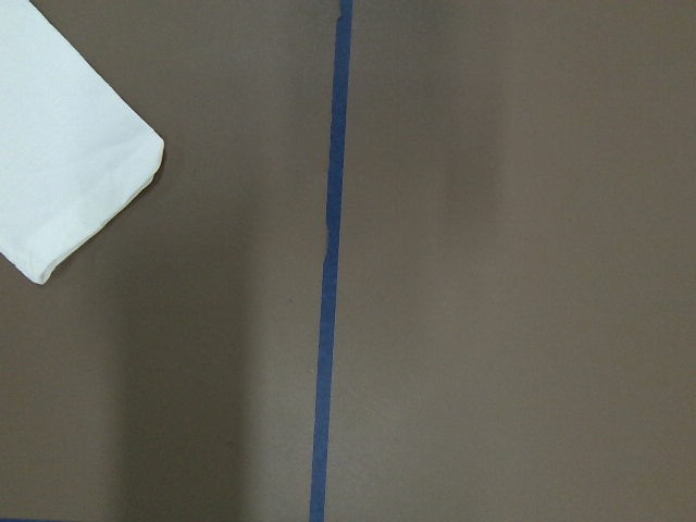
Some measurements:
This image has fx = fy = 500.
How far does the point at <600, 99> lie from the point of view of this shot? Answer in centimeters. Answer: 33.5 cm
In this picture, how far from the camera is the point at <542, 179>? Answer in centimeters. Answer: 33.8 cm
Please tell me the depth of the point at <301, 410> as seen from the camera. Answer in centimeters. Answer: 34.2 cm
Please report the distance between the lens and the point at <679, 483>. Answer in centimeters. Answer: 35.0 cm
